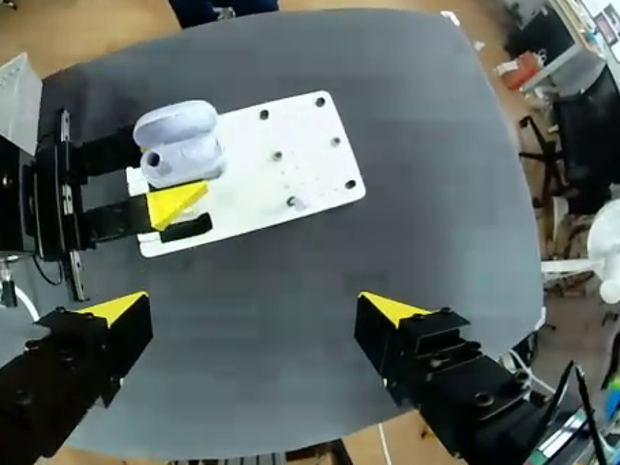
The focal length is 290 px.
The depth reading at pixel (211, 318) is 33.5 centimeters.
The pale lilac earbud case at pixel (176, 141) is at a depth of 13.9 centimeters.
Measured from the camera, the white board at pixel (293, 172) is 35.7 centimeters away.
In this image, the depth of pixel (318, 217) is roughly 36.6 centimeters.
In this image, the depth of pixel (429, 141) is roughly 40.7 centimeters.
